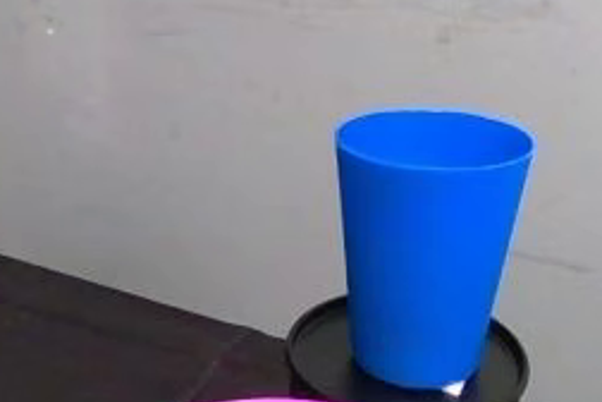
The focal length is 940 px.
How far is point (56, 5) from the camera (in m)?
0.901
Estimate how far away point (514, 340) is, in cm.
33.7
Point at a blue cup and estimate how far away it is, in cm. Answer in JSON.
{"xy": [428, 178], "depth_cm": 27.9}
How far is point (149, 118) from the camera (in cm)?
88.6
